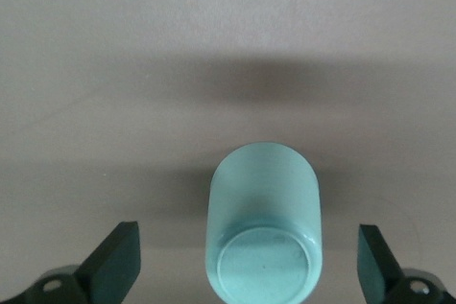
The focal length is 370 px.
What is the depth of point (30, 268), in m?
0.259
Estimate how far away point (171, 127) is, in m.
0.246
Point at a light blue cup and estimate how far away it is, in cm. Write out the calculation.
Location: (265, 214)
Edge pixels: (207, 228), (320, 228)
Span in pixels = 320 - 207 = 113 px
Actual span: about 5.6 cm
Distance from the camera = focal length * actual span / span in pixels = 370 * 5.6 / 113 = 18.3 cm
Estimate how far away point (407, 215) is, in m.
0.263
